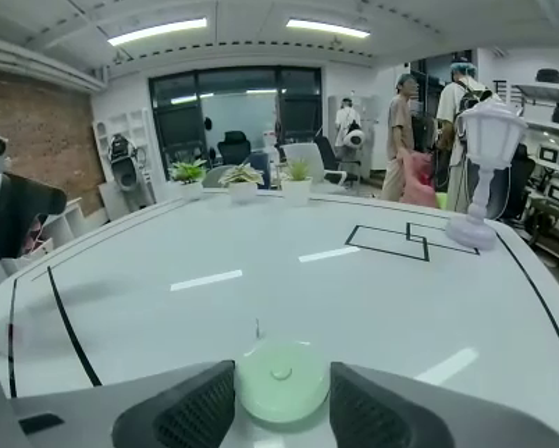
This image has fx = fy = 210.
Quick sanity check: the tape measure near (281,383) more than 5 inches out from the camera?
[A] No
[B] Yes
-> [A]
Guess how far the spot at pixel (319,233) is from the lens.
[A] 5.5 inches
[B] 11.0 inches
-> [B]
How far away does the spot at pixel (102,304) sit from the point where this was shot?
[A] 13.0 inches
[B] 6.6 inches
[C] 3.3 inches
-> [B]
